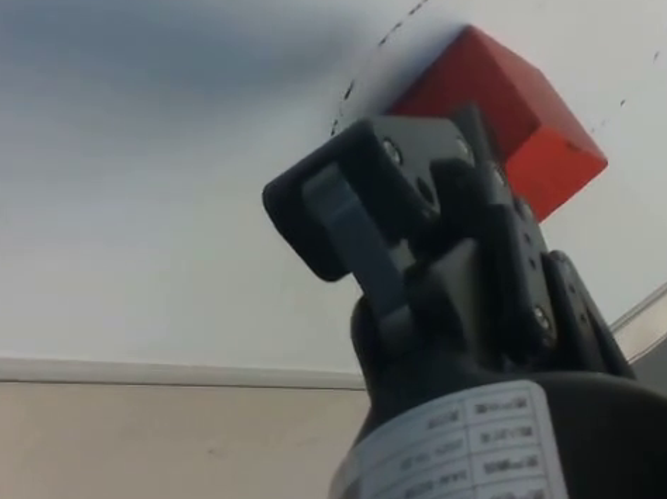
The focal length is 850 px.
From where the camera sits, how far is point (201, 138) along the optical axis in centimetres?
28.9

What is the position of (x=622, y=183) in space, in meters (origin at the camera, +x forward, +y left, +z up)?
(0.425, -0.144, 0.033)

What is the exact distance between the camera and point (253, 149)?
0.303 meters

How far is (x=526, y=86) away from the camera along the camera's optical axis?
0.945 ft

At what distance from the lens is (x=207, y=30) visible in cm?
25.4

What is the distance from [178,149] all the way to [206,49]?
42mm

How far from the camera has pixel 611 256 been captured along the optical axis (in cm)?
49.1

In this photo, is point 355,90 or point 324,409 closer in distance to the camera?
point 355,90

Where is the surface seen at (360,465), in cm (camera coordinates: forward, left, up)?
(11.7, -0.4, -3.0)

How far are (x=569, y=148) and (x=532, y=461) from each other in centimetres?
19.4

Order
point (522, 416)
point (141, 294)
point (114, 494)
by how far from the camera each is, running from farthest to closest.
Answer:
point (114, 494) > point (141, 294) > point (522, 416)

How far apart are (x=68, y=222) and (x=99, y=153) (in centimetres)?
3.4

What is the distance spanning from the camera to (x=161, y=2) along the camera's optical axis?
0.789 feet

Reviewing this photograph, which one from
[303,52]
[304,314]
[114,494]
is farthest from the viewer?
[114,494]

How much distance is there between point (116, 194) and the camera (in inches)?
11.62

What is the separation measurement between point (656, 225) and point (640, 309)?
0.119 m

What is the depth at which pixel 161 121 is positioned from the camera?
0.276 metres

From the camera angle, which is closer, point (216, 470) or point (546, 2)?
point (546, 2)

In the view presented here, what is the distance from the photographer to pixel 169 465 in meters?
0.491

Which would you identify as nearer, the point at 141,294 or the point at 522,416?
the point at 522,416

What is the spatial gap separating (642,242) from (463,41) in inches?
9.78

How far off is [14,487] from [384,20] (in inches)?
12.25

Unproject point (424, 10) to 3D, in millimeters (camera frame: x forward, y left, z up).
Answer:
(280, -30, 78)
